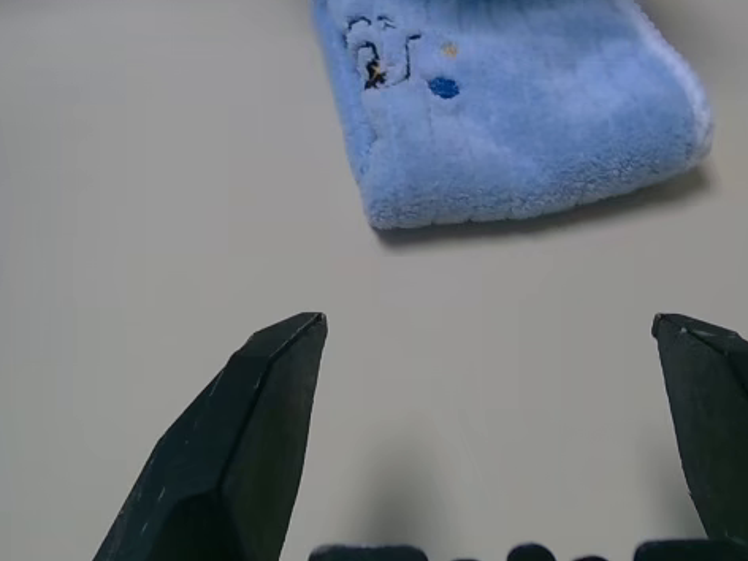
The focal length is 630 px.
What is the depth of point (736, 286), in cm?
19.7
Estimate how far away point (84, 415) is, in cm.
16.7
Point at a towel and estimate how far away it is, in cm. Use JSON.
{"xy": [506, 84], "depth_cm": 21.7}
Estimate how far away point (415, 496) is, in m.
0.157
